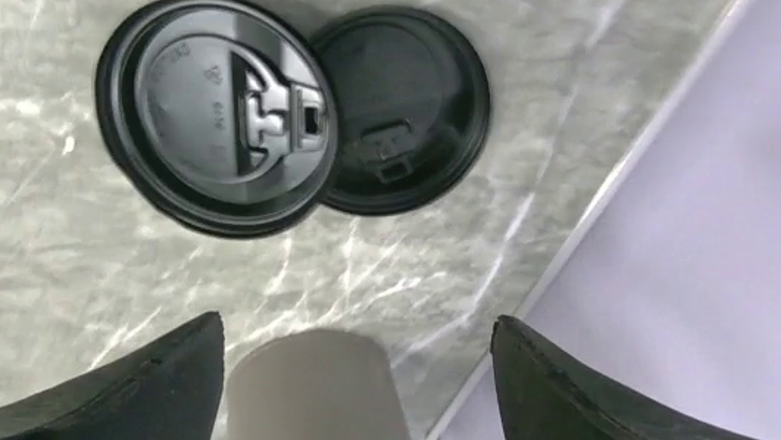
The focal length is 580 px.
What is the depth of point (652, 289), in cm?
33.4
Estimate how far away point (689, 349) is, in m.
0.31
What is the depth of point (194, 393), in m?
0.12
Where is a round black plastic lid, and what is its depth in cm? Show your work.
Pixel: (405, 72)
Edges: (397, 8), (410, 209)
Size in the image = sqrt((410 - 397)^2 + (209 - 8)^2) = 201 px
True size ≈ 8.6 cm
Depth = focal length * true size / size in the image = 580 * 8.6 / 201 = 24.8 cm
